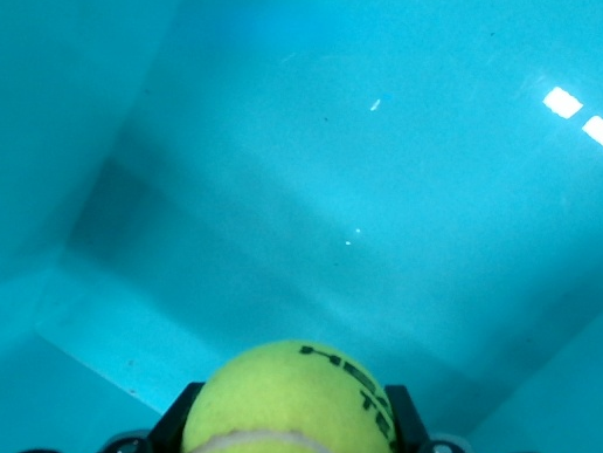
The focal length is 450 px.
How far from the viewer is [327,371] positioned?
12.7 cm

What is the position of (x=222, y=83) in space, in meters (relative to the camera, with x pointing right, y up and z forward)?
(-0.031, 0.057, 0.186)

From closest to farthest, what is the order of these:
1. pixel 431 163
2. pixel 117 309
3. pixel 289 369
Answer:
1. pixel 289 369
2. pixel 431 163
3. pixel 117 309

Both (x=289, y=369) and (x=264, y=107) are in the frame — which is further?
(x=264, y=107)

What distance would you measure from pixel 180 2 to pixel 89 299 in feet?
0.483

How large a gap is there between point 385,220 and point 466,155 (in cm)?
4.3

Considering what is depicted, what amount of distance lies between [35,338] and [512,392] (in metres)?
0.241

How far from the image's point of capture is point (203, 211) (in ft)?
0.676

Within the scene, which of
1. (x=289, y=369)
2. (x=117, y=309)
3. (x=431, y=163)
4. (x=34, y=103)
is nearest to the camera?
(x=289, y=369)

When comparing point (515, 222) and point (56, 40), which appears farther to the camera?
point (515, 222)

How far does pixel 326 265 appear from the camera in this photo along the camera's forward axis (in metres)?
0.203

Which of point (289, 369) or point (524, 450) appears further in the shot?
point (524, 450)

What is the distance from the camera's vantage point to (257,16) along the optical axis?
0.574ft

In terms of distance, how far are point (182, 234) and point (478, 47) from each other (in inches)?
5.76

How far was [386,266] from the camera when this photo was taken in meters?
0.199

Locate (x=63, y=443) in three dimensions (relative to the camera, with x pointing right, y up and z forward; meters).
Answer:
(-0.109, -0.100, 0.211)

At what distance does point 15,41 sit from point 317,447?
0.135 m

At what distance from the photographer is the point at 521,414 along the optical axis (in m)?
0.196

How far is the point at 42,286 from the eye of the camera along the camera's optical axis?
22.9 cm

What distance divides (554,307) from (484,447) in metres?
0.076

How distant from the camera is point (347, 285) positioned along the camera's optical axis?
205 mm

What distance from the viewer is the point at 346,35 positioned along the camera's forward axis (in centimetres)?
17.1

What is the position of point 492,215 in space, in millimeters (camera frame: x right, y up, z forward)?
(79, 4, 183)
